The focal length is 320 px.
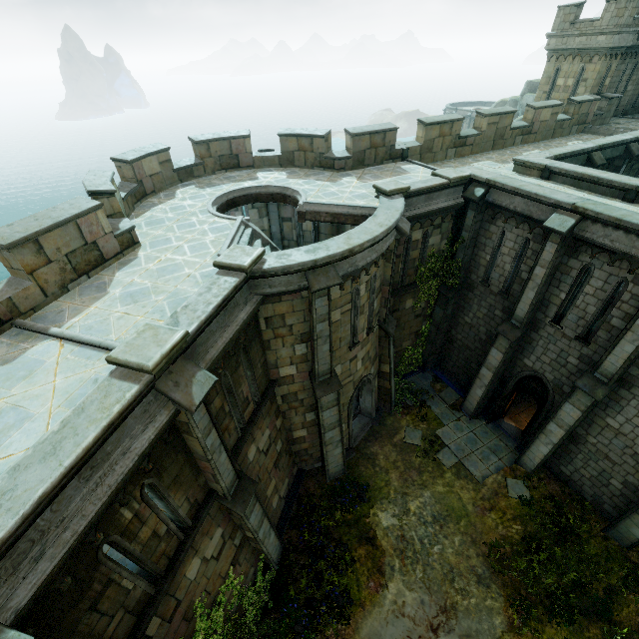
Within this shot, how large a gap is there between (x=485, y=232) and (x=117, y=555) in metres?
15.7

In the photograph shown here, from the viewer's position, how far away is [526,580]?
1060cm

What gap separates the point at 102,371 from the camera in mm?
5445

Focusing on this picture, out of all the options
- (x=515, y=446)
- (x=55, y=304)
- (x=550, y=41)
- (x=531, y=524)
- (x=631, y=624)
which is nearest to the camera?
(x=55, y=304)

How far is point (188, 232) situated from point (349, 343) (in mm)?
6377

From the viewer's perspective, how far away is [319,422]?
12.3 meters

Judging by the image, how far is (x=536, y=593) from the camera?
10.4m

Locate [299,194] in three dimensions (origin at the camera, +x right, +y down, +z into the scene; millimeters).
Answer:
(-779, -4768, 12156)

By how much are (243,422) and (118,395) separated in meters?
4.86

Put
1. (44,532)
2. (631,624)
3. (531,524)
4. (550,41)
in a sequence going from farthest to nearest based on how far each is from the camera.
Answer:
(550,41) > (531,524) > (631,624) > (44,532)

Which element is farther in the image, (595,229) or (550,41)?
(550,41)

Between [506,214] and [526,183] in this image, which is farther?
[506,214]

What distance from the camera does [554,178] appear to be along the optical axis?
1301cm

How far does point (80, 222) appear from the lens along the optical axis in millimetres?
7387

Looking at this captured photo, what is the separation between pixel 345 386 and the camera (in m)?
12.5

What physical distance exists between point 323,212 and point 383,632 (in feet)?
45.5

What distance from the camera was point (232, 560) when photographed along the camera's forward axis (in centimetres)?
945

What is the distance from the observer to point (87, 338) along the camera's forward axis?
5.97 metres

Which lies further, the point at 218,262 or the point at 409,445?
the point at 409,445

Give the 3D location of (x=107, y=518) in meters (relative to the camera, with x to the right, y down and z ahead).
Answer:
(-3.39, 3.18, 5.11)

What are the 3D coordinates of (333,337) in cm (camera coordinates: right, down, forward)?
(48, 61, 1057)

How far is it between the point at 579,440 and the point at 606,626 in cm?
545

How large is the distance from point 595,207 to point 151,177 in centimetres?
1512
